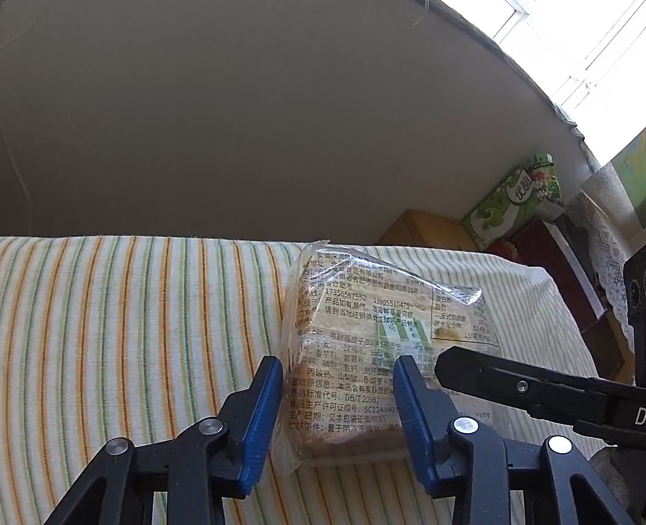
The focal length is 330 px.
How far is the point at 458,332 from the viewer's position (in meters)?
0.143

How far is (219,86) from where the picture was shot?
38.4cm

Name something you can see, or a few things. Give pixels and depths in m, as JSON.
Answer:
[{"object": "green carton", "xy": [519, 198], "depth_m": 0.718}, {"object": "striped tablecloth", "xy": [81, 331], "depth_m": 0.115}, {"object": "wooden box", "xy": [424, 231], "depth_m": 0.752}]

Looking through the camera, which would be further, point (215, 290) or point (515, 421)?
point (515, 421)

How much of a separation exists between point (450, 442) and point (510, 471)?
0.018 metres

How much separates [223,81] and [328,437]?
0.437 m

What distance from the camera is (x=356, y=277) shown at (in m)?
0.149

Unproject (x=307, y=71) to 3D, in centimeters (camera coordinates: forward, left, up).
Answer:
(40.7, 2.4, 27.2)

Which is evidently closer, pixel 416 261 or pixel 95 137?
pixel 416 261

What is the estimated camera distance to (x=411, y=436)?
80 millimetres

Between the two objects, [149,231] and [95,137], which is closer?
[95,137]

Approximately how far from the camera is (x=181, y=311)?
0.144 metres

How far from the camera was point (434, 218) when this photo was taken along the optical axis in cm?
81.4

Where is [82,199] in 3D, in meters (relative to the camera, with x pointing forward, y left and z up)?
(0.428, 0.402, 0.110)

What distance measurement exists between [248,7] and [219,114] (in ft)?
0.538

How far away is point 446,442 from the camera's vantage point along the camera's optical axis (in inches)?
2.70

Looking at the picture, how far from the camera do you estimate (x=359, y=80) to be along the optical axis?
0.441 metres

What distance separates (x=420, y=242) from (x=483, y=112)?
334 mm
